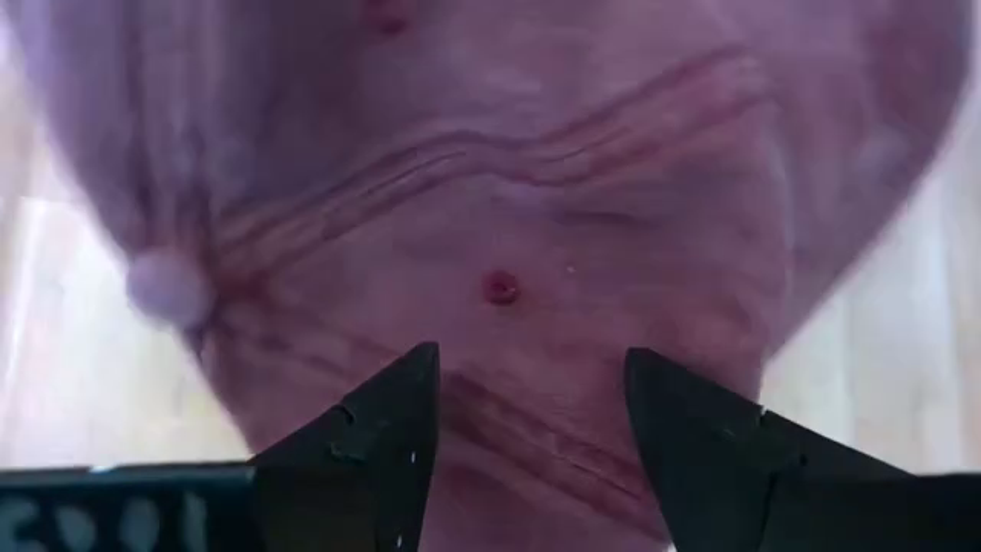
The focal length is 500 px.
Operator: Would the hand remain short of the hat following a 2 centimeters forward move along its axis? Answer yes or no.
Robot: yes
